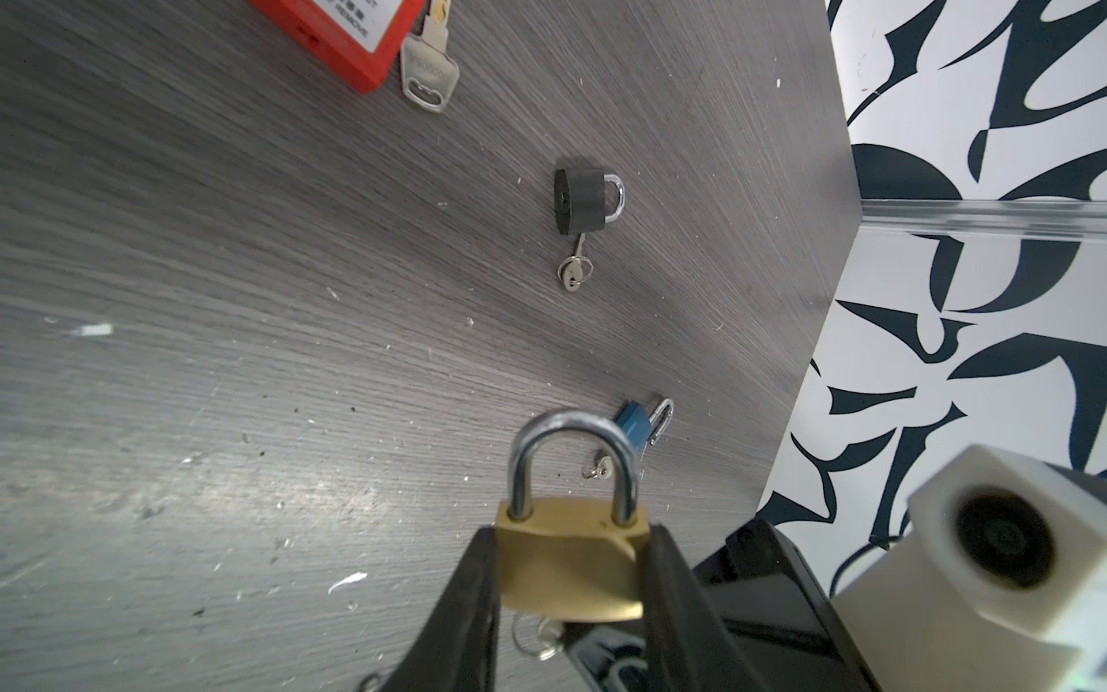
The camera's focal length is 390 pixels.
How wide should I open the fingers to get around the padlock?
Answer:
Around 1.3 inches across.
Please estimate the real-world length of the padlock, taking its longest visible dimension.
Answer:
Somewhere around 1.9 inches.
i need the depth for the table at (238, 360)
Answer:
I'd say 5.4 inches.
